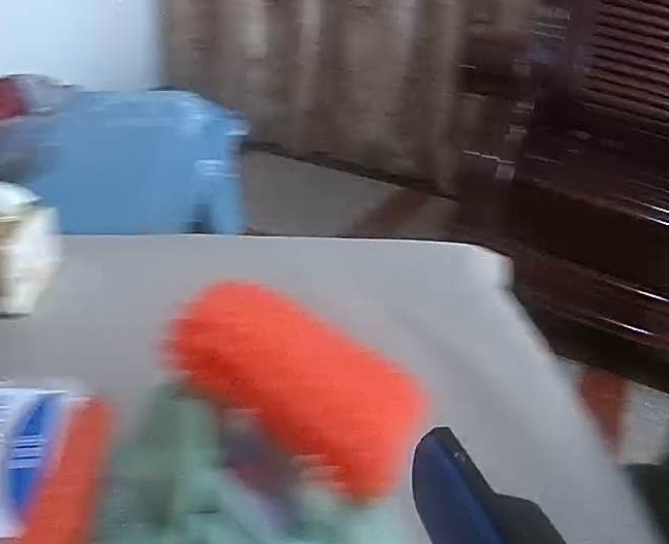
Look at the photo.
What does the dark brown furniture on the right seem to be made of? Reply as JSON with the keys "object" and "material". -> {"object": "dark brown furniture", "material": "wood"}
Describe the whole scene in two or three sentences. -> A blurry view shows a pale grey tabletop with a bright orange-red object, something soft-looking and pale green, and a blue, white and orange item at the left edge. Behind the table are a light blue piece of furniture or container, a brownish curtain and dark, glossy wooden furniture. A dark blue and black part, probably the gripper, pokes in at the bottom.
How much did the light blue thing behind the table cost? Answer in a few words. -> Can't tell from the photo.
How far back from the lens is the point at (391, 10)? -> 1.95 meters
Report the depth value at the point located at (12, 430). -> 0.27 meters
